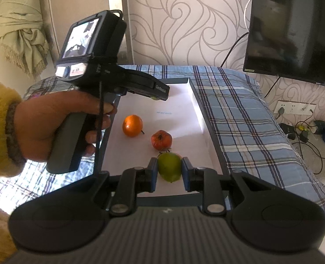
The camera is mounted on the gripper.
The yellow-green fruit located at (169, 166) appears at a camera distance of 13.0 centimetres.
The white floor located at (187, 109) appears at a camera distance of 36.0 centimetres.
The round orange citrus located at (132, 125) appears at a camera distance of 28.3 centimetres.
